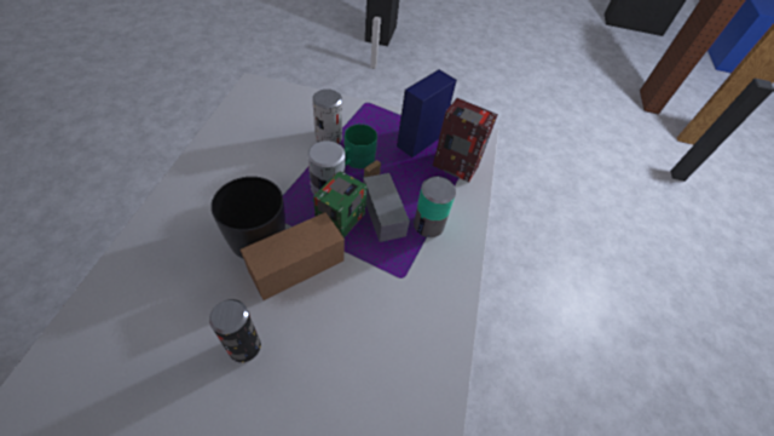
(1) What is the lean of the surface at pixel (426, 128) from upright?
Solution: 0°
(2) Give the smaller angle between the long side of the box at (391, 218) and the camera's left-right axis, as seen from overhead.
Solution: 72°
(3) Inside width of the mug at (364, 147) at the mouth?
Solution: 71 mm
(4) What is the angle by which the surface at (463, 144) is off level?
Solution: 90°
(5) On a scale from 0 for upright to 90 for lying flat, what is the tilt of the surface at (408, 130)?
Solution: 0°
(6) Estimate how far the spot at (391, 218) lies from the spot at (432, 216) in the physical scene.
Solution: 81 mm
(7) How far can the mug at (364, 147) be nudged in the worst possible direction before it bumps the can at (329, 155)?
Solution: 14 mm
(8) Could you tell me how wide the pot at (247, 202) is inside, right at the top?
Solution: 120 mm
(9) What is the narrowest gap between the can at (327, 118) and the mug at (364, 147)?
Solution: 28 mm
